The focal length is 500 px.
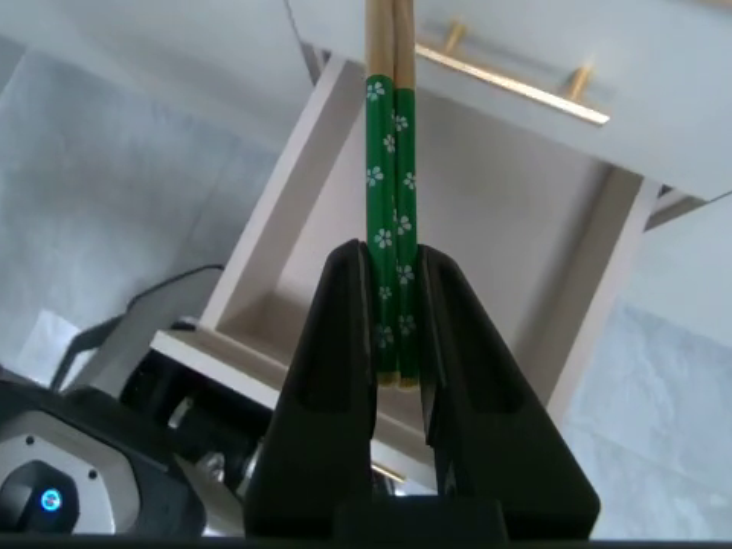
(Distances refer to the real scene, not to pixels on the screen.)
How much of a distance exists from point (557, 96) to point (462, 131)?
0.286 m

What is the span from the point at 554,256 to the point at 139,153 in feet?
2.890

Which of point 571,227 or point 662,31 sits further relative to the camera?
point 571,227

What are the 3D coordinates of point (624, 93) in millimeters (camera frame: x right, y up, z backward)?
(177, 124, -342)

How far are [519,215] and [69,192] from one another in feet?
3.135

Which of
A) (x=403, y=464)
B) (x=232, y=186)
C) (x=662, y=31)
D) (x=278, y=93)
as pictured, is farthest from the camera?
(x=232, y=186)

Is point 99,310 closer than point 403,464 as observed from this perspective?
No

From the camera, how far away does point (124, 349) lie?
728 millimetres

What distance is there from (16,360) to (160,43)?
84.8 centimetres

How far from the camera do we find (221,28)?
465 mm

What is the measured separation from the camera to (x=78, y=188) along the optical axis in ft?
3.492

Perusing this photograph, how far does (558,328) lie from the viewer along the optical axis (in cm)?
52.9

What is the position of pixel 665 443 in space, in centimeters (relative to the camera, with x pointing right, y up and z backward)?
(52.5, -29.6, -87.7)

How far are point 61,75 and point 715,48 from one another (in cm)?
123.2

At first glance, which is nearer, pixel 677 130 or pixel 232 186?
pixel 677 130

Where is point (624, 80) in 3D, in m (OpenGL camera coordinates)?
(0.170, 0.128, -0.328)

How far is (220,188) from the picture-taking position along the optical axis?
3.407 ft

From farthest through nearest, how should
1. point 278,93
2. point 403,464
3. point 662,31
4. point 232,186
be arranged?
point 232,186 → point 278,93 → point 403,464 → point 662,31

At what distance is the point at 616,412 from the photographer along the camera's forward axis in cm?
90.0

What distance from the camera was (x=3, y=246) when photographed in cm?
106.5

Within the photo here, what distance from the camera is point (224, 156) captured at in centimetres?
104.1

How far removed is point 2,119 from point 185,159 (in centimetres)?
42.6

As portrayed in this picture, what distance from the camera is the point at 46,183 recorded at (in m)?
1.069
